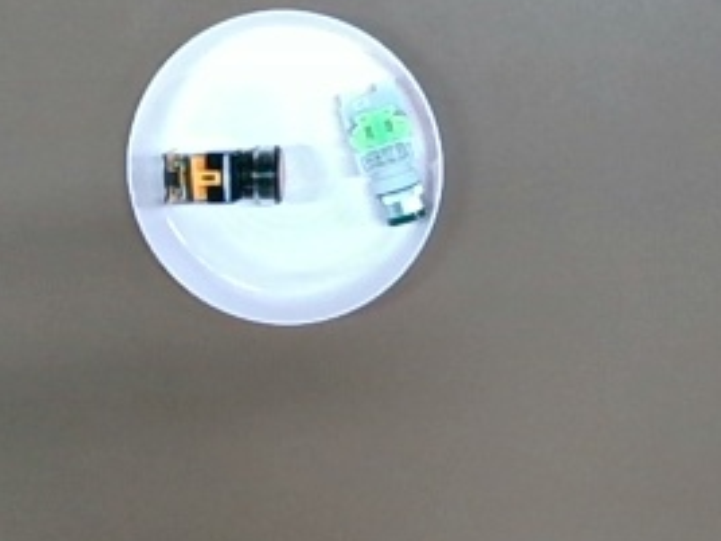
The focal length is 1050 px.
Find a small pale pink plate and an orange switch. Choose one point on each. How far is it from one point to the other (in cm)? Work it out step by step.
Small pale pink plate: at (289, 281), depth ≈ 62.9 cm
Orange switch: at (221, 178), depth ≈ 59.1 cm
Offset across the image ≈ 7.0 cm
Depth offset = 62.9 - 59.1 = 3.8 cm
Total distance = √(offset across the image² + depth offset²) = √(7.0² + 3.8²) = 8.0 cm
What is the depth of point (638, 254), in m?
0.627
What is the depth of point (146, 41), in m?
0.614
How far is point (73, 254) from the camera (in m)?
0.632
